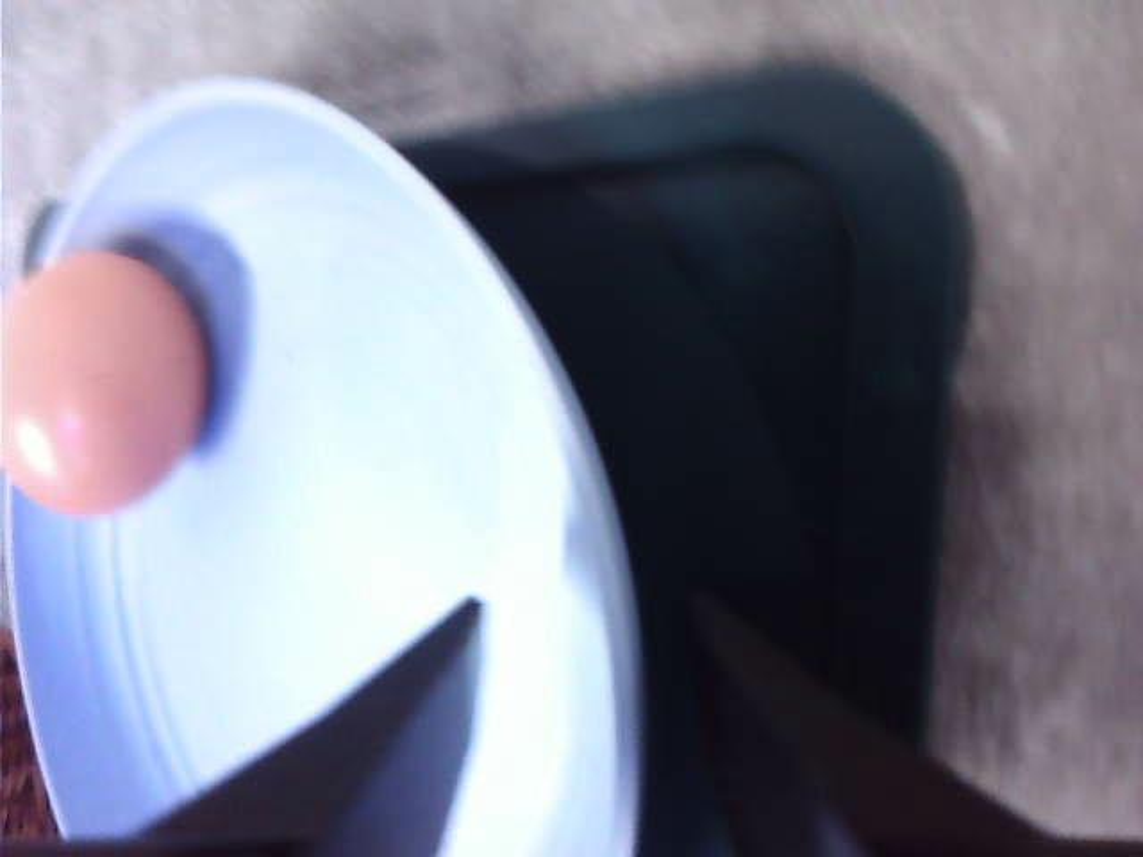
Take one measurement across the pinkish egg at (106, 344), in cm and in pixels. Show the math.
True span: about 5.1 cm
Opposite edges: (106, 250), (106, 511)
Apparent span = 511 - 250 = 261 px
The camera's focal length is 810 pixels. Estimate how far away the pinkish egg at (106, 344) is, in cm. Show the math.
Distance = focal length * true span / apparent span = 810 * 5.1 / 261 = 15.8 cm
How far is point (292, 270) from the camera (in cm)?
15.2
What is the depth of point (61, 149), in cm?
23.4
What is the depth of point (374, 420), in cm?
14.8
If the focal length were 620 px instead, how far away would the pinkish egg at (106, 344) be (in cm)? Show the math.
Distance = focal length * true span / apparent span = 620 * 5.1 / 261 = 12.1 cm
